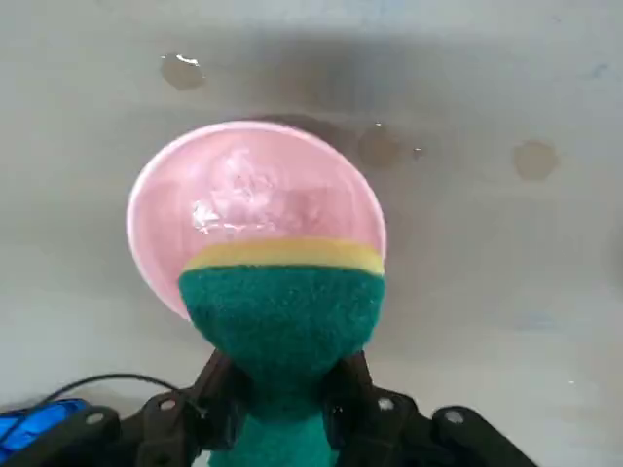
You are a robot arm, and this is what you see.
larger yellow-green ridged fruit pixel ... not in the image
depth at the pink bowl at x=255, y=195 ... 20.8 centimetres
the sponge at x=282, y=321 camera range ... 11.8 centimetres
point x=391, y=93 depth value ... 20.9 centimetres
